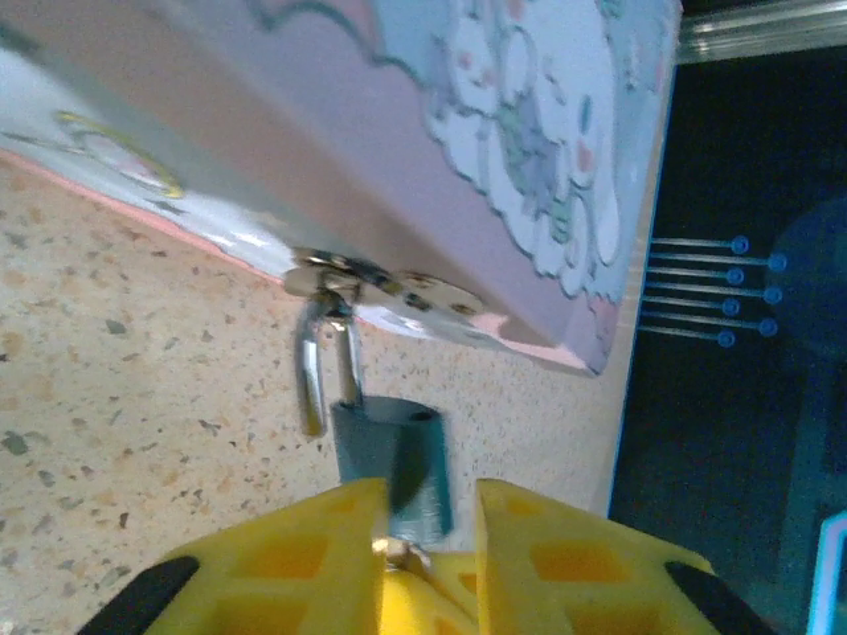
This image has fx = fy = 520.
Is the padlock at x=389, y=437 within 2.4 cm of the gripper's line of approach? Yes.
